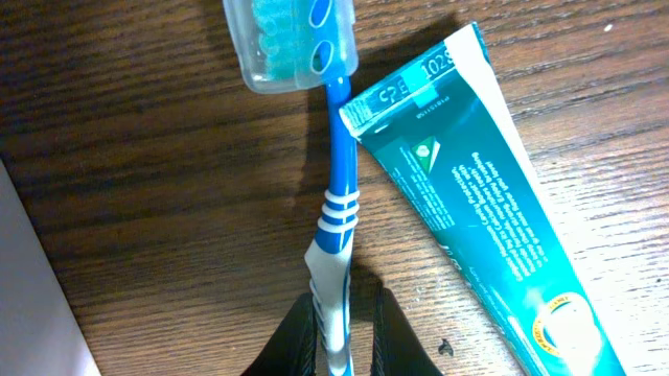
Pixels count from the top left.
the point at (159, 111) distance to camera ... 8.4 cm
depth at the point at (421, 337) ... 10.1 cm
camera-to-point at (365, 211) distance ... 9.0 cm
the point at (328, 273) z distance from camera ... 8.9 cm
